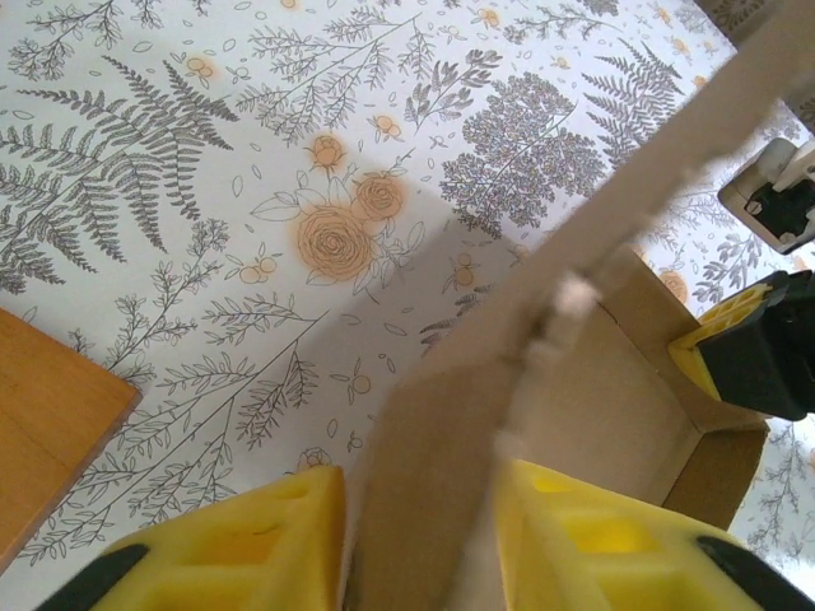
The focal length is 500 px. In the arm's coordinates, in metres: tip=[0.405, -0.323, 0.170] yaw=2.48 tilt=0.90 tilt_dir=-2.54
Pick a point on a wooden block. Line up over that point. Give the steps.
Wooden block: pixel (64, 406)
Going straight down, the gripper lands at: (303, 500)
Gap right in the image ~ -0.096 m
Gap up in the image ~ 0.033 m
Image right, in the arm's axes = (cos(yaw), sin(yaw)) = (cos(2.48), sin(2.48)) = (-0.789, 0.614)
Image up, in the arm's axes = (-sin(yaw), cos(yaw)) = (-0.614, -0.789)
Move = gap right * image right + gap up * image up = -0.096 * (-0.789, 0.614) + 0.033 * (-0.614, -0.789) = (0.055, -0.085) m
Target = tip + move = (0.405, -0.323) + (0.055, -0.085) = (0.460, -0.408) m
Length of the move = sqrt(0.055**2 + (-0.085)**2) = 0.101 m
Already lined up (within 0.02 m)? 0.101 >= 0.02, so no
